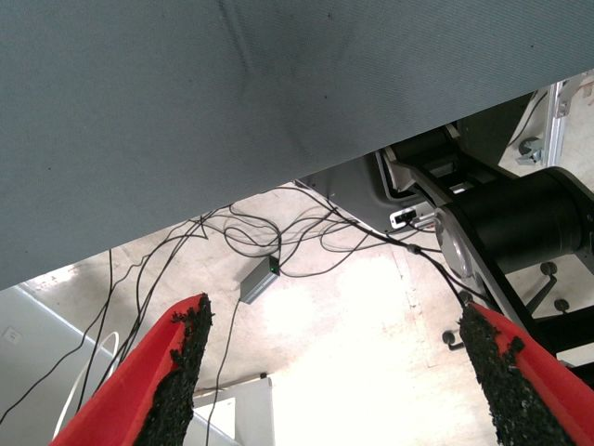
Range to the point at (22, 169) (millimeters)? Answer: roughly 196 millimeters
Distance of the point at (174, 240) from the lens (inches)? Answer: roughly 51.0 inches
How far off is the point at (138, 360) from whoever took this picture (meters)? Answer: roughly 0.069 meters
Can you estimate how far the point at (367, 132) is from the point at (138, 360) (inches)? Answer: roughly 6.9 inches
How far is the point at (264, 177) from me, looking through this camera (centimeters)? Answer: roughly 21.9 centimeters
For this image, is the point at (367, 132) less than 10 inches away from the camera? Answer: yes
